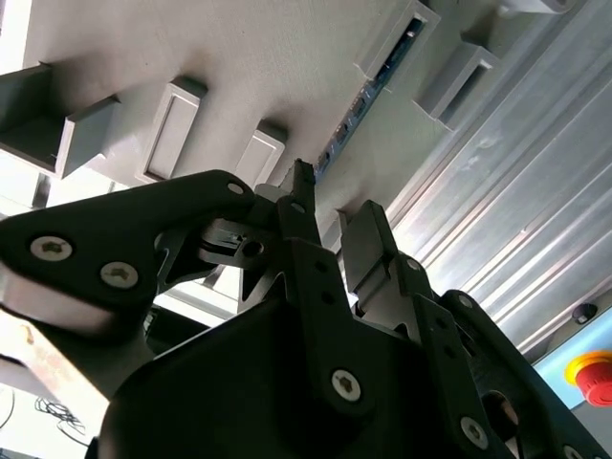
[request] Could you check which is nearer to the camera, point (236,284) or point (180,14)?
[reply] Point (180,14)
[request] the camera and point (203,272) more than 60 millimetres apart? Answer yes or no.
[reply] Yes
[request] From where this photo was taken, how far away is point (137,124)?
[reply] 203 millimetres
[request] How far back from the lens is point (252,39)?
[reply] 180 millimetres
